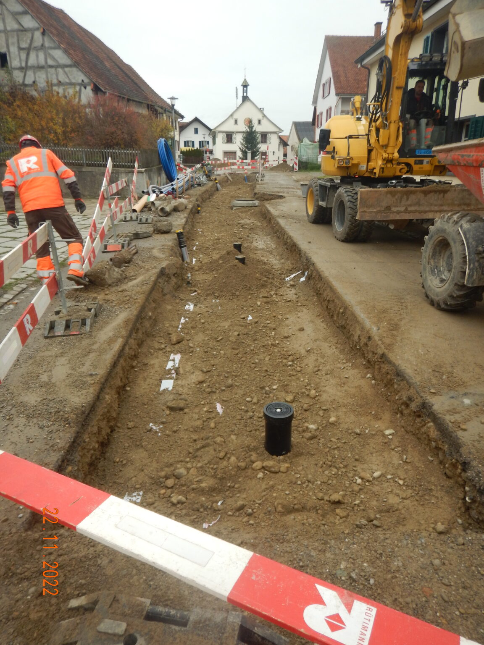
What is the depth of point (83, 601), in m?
1.62
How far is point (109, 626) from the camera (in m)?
1.49
